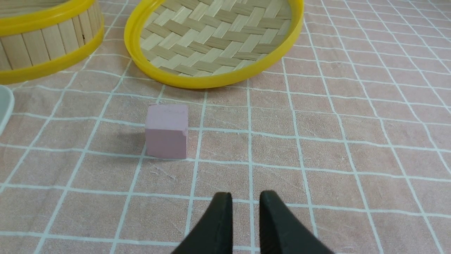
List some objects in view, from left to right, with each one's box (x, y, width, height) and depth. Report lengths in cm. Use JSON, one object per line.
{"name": "yellow bamboo basket", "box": [0, 0, 104, 84], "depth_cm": 32.8}
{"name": "white plate", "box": [0, 85, 14, 50], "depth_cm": 28.3}
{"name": "yellow woven basket lid", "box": [137, 0, 165, 88], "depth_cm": 41.1}
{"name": "pink cube", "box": [145, 104, 43, 55], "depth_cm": 26.3}

